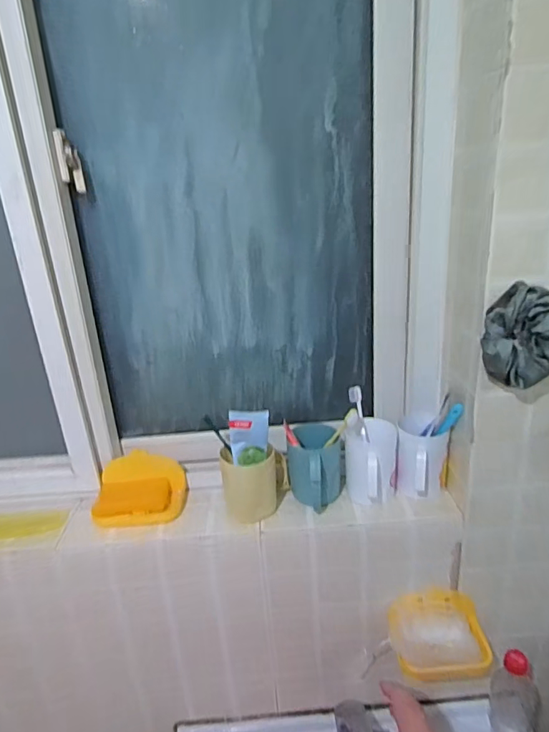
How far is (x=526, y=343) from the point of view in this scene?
22.36 inches

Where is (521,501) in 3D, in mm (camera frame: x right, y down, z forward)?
(354, 195, 689)

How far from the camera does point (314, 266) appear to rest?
0.747 meters

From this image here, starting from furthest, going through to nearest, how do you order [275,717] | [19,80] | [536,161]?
[275,717]
[19,80]
[536,161]

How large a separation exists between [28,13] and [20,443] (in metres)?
0.651

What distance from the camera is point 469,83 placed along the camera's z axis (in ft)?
1.856

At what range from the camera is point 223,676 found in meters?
0.778

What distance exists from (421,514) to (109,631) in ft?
1.696

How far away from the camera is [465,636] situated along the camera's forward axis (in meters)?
0.708

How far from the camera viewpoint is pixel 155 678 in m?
0.793

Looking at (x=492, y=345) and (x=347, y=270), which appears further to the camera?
(x=347, y=270)

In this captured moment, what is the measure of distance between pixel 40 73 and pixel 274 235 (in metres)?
0.364

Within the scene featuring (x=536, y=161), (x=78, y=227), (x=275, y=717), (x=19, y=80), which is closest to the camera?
(x=536, y=161)

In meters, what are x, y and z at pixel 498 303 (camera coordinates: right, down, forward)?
(0.269, -0.075, 0.578)

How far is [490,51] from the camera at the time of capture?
51.2cm

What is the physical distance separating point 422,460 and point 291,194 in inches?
16.98

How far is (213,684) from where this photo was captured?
782 millimetres

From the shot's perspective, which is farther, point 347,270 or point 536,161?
point 347,270

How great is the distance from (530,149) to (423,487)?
454 millimetres

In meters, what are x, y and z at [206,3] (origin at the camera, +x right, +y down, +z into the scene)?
(-0.086, -0.463, 0.612)

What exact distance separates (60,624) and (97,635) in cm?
6.0

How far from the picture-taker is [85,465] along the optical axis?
30.42 inches

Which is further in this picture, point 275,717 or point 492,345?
point 275,717
